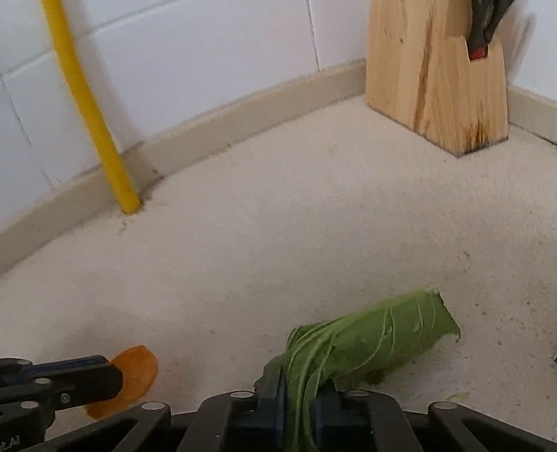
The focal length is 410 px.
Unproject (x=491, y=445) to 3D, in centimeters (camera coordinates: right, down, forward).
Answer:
(4.3, 4.3, 6.4)

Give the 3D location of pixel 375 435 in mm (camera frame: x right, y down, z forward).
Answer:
(18, 40, 68)

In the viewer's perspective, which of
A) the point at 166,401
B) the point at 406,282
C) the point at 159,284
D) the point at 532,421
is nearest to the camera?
the point at 532,421

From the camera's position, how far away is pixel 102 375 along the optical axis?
17.7cm

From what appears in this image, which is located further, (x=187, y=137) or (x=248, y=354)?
(x=187, y=137)

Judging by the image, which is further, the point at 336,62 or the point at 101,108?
the point at 336,62

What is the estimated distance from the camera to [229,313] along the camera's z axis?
9.79 inches

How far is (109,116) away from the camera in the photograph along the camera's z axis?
0.364 metres

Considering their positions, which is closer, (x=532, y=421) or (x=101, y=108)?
(x=532, y=421)

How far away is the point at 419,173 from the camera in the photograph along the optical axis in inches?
13.07

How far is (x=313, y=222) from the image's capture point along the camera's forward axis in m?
0.304

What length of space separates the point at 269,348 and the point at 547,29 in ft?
1.280

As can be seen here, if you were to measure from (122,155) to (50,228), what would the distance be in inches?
4.05

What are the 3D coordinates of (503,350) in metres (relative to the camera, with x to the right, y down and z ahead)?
(0.123, 0.065, 0.188)

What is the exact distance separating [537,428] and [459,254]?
12.8 centimetres

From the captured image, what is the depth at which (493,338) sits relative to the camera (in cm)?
19.5

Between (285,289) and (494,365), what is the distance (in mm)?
136

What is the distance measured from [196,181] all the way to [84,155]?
0.118 m

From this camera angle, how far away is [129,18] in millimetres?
329

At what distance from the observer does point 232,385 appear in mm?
206

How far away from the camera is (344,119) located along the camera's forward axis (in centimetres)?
43.9

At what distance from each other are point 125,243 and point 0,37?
230 millimetres

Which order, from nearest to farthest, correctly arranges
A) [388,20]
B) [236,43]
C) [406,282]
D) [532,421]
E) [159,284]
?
[532,421] → [406,282] → [159,284] → [388,20] → [236,43]
